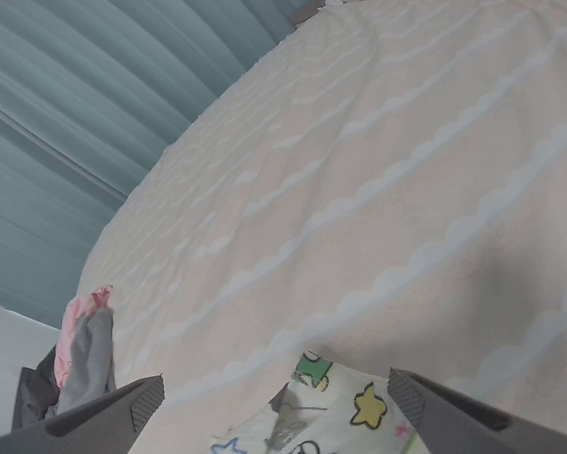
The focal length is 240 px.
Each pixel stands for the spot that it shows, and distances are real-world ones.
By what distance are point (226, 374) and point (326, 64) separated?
0.488 metres

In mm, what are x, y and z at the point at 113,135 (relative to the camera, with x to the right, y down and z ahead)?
(-871, -503, 1054)

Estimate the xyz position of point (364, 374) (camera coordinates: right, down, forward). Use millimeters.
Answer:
(46, 80, 114)

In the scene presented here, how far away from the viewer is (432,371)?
10.2cm

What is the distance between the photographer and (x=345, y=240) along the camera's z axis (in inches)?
7.14

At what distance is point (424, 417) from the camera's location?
56 mm

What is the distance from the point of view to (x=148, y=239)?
0.485m

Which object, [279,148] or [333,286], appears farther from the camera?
[279,148]

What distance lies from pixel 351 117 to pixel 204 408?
1.080 feet

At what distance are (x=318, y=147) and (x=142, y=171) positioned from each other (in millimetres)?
1288

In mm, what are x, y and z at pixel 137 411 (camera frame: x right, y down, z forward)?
(-51, 63, 60)

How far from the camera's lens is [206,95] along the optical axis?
1137 mm

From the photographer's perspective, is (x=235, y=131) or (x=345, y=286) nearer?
(x=345, y=286)

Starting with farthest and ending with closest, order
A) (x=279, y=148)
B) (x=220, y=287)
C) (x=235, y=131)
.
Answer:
(x=235, y=131) → (x=279, y=148) → (x=220, y=287)

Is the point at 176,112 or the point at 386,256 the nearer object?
the point at 386,256

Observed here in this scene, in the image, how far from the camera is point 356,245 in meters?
0.173

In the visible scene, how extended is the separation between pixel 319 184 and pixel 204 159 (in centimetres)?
37.2

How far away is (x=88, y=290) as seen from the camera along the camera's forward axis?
712 mm

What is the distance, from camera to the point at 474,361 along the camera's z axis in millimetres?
92

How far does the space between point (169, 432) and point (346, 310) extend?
0.708ft

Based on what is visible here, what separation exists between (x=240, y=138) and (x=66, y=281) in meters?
1.899

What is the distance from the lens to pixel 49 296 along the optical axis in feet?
4.471

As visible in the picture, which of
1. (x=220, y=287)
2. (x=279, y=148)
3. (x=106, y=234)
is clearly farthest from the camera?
(x=106, y=234)
